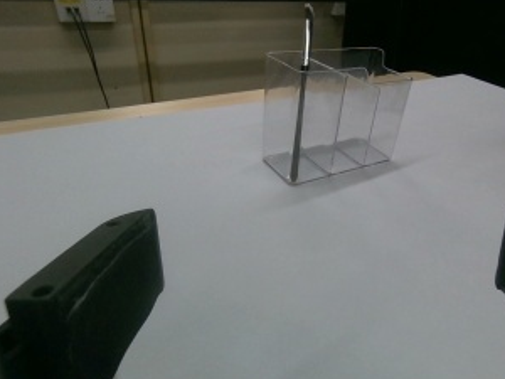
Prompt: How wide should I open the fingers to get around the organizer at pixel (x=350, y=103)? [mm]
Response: 133mm

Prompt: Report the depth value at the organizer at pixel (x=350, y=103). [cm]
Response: 30.7cm

